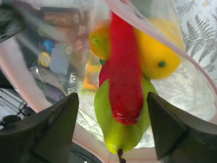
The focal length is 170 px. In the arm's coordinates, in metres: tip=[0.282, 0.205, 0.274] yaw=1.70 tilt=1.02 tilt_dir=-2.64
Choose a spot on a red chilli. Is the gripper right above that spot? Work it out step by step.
Red chilli: at (124, 77)
Going straight down, the gripper lands at: (112, 96)
Offset right in the image ~ 0.013 m
Offset up in the image ~ 0.015 m
Image right, in the arm's axes = (cos(yaw), sin(yaw)) = (cos(1.70), sin(1.70)) = (-0.129, 0.992)
Image up, in the arm's axes = (-sin(yaw), cos(yaw)) = (-0.992, -0.129)
Move = offset right * image right + offset up * image up = 0.013 * (-0.129, 0.992) + 0.015 * (-0.992, -0.129) = (-0.017, 0.011) m
Target = tip + move = (0.282, 0.205) + (-0.017, 0.011) = (0.265, 0.216) m
Distance to move = sqrt((-0.017)**2 + 0.011**2) = 0.02025 m
Lined up (within 0.02 m)? 0.02025 >= 0.02, so no
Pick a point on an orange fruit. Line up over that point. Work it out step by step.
Orange fruit: at (100, 40)
Going straight down, the gripper lands at: (112, 96)
Offset right in the image ~ -0.023 m
Offset up in the image ~ 0.055 m
Image right, in the arm's axes = (cos(yaw), sin(yaw)) = (cos(1.70), sin(1.70)) = (-0.129, 0.992)
Image up, in the arm's axes = (-sin(yaw), cos(yaw)) = (-0.992, -0.129)
Move = offset right * image right + offset up * image up = -0.023 * (-0.129, 0.992) + 0.055 * (-0.992, -0.129) = (-0.052, -0.030) m
Target = tip + move = (0.282, 0.205) + (-0.052, -0.030) = (0.230, 0.175) m
Distance to move = sqrt((-0.052)**2 + (-0.030)**2) = 0.060 m
Already lined up (within 0.02 m)? 0.060 >= 0.02, so no
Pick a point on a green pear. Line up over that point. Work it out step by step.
Green pear: at (117, 128)
Going straight down, the gripper lands at: (112, 96)
Offset right in the image ~ 0.011 m
Offset up in the image ~ -0.025 m
Image right, in the arm's axes = (cos(yaw), sin(yaw)) = (cos(1.70), sin(1.70)) = (-0.129, 0.992)
Image up, in the arm's axes = (-sin(yaw), cos(yaw)) = (-0.992, -0.129)
Move = offset right * image right + offset up * image up = 0.011 * (-0.129, 0.992) + (-0.025) * (-0.992, -0.129) = (0.023, 0.014) m
Target = tip + move = (0.282, 0.205) + (0.023, 0.014) = (0.305, 0.219) m
Distance to move = sqrt(0.023**2 + 0.014**2) = 0.027 m
Already lined up (within 0.02 m)? 0.027 >= 0.02, so no
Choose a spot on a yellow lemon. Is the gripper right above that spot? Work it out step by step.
Yellow lemon: at (159, 56)
Going straight down, the gripper lands at: (112, 96)
Offset right in the image ~ 0.034 m
Offset up in the image ~ 0.036 m
Image right, in the arm's axes = (cos(yaw), sin(yaw)) = (cos(1.70), sin(1.70)) = (-0.129, 0.992)
Image up, in the arm's axes = (-sin(yaw), cos(yaw)) = (-0.992, -0.129)
Move = offset right * image right + offset up * image up = 0.034 * (-0.129, 0.992) + 0.036 * (-0.992, -0.129) = (-0.040, 0.029) m
Target = tip + move = (0.282, 0.205) + (-0.040, 0.029) = (0.242, 0.234) m
Distance to move = sqrt((-0.040)**2 + 0.029**2) = 0.049 m
Lined up (within 0.02 m)? 0.049 >= 0.02, so no
